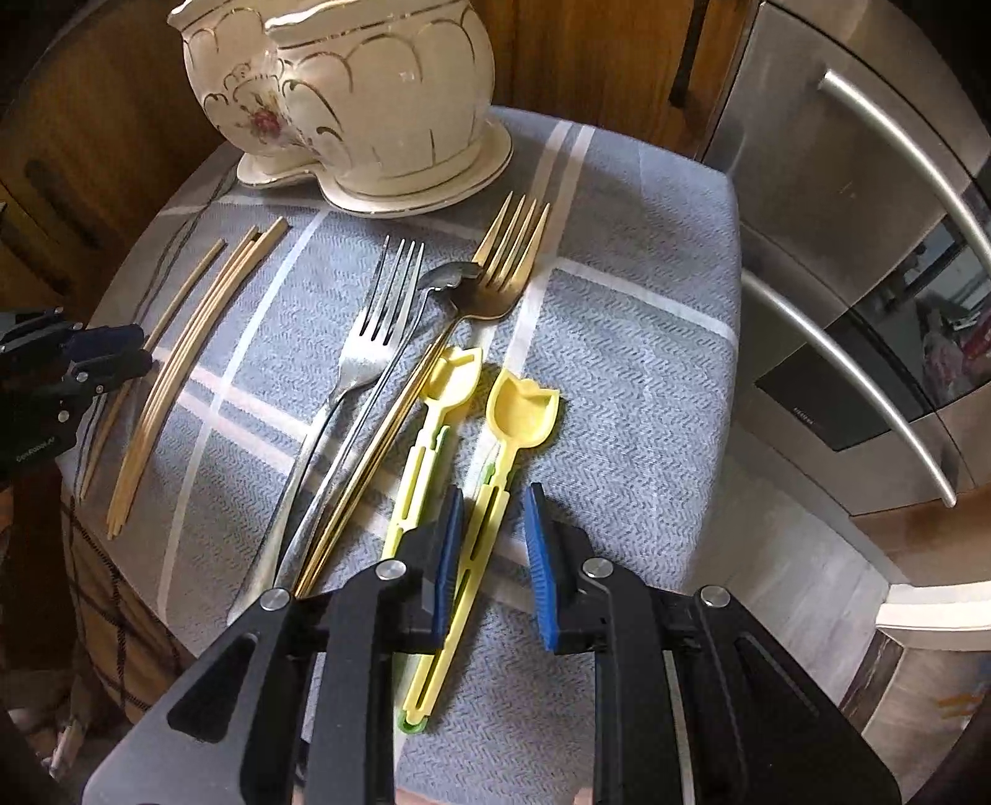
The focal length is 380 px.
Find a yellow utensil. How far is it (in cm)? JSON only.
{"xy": [456, 373], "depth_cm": 14.0}
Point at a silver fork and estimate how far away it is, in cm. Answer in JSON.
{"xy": [376, 334], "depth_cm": 15.0}
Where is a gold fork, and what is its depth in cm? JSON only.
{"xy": [493, 295], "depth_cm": 15.2}
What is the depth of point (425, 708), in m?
0.101
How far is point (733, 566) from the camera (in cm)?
56.6
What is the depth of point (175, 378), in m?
0.149
